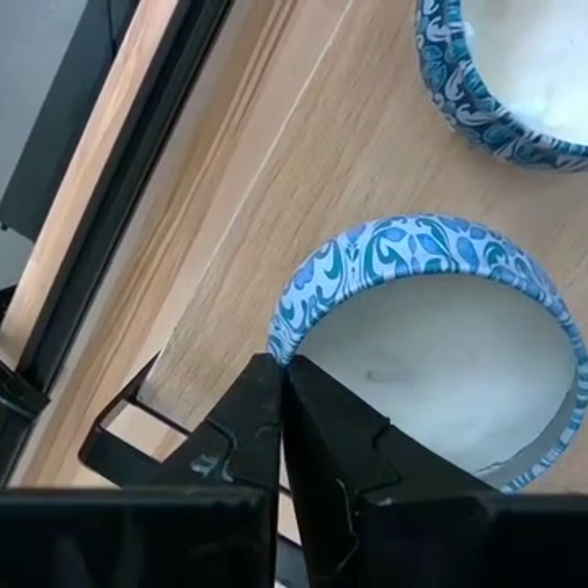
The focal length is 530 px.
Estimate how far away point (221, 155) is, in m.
0.283
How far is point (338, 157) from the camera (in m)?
0.131
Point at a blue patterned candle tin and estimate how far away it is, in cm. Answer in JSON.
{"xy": [441, 250], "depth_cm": 9.0}
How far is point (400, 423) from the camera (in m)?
0.113
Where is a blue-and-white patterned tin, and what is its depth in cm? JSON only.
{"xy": [394, 247], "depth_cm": 9.2}
